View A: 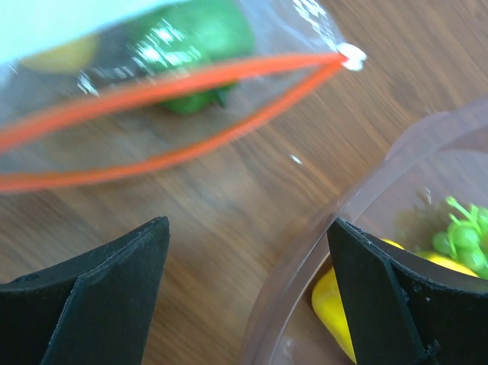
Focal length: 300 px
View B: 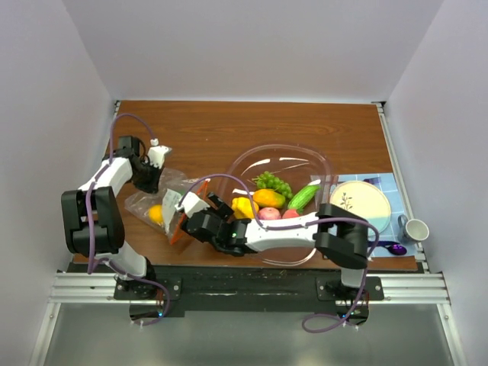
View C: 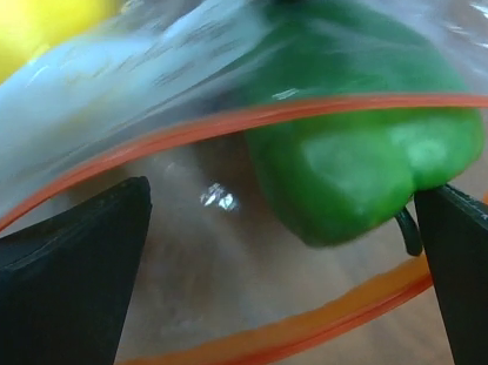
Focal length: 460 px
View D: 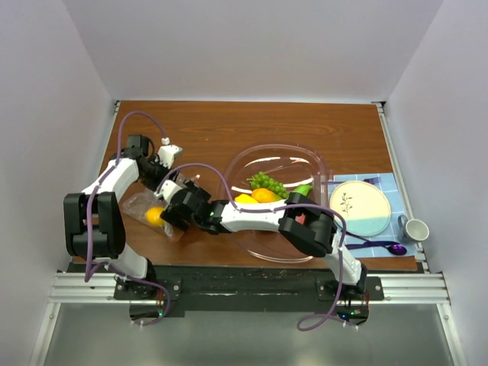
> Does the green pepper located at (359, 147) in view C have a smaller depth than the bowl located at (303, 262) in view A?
Yes.
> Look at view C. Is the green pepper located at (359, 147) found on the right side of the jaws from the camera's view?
Yes.
